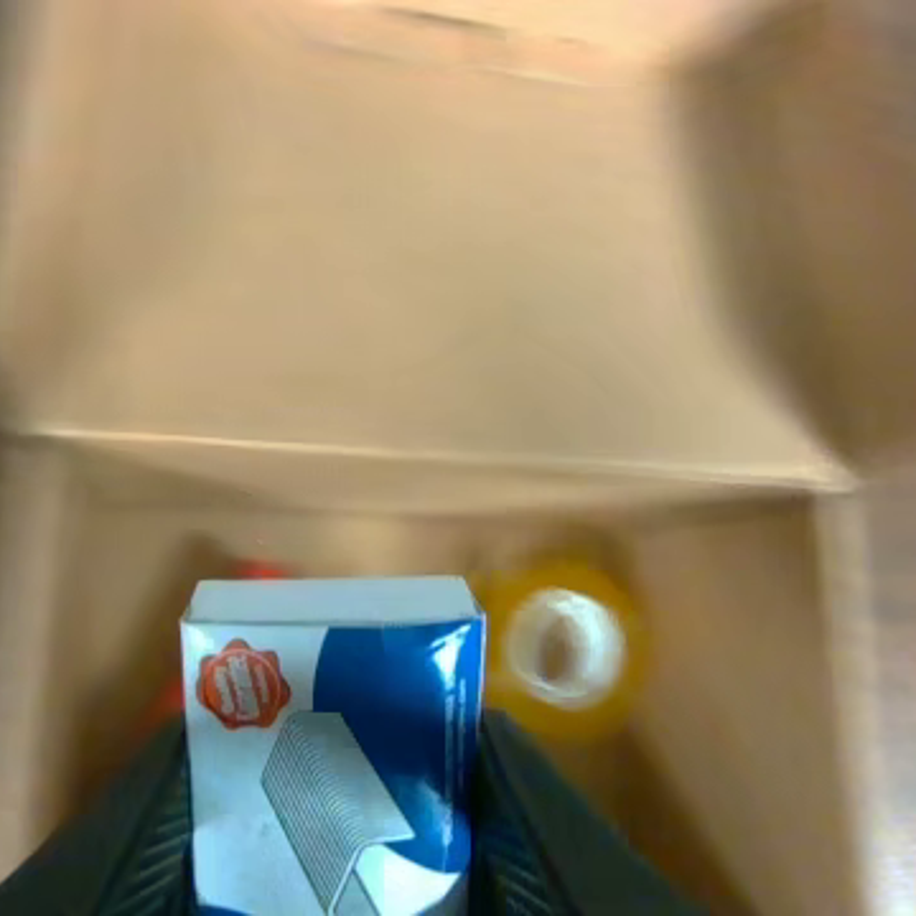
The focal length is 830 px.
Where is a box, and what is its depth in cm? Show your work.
Pixel: (334, 662)
Edges: (189, 746), (474, 746)
Apparent span = 474 - 189 = 285 px
Real span ≈ 2.9 cm
Distance from the camera = focal length · real span / apparent span = 830 · 2.9 / 285 = 8.4 cm
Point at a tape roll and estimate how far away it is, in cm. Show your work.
Pixel: (566, 652)
Edges: (557, 564), (573, 739)
Apparent span = √((573 - 557)² + (739 - 564)²) = 176 px
Real span ≈ 5.6 cm
Distance from the camera = focal length · real span / apparent span = 830 · 5.6 / 176 = 26.4 cm
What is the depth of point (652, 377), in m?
0.200
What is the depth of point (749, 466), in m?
0.198
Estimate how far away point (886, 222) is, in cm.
34.5
